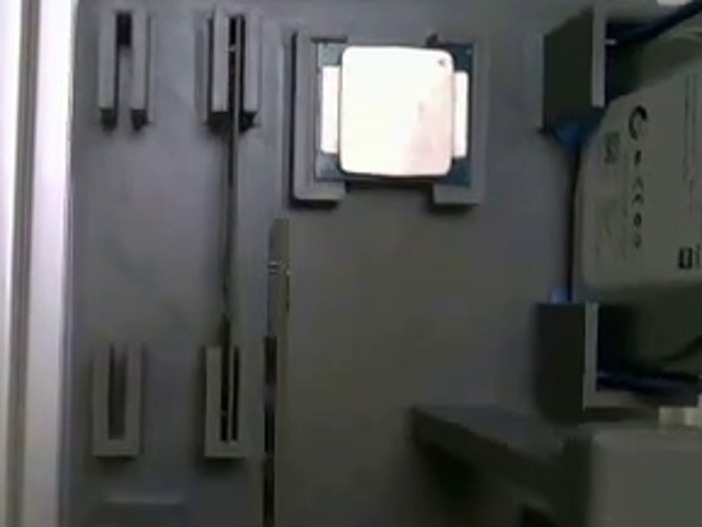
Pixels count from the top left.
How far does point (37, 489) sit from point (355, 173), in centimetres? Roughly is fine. 15 cm
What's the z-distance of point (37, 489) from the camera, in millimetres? 316 mm
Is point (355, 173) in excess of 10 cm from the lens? Yes
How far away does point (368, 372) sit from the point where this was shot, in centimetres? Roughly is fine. 33 cm
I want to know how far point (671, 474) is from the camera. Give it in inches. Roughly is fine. 8 in
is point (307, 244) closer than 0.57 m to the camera Yes
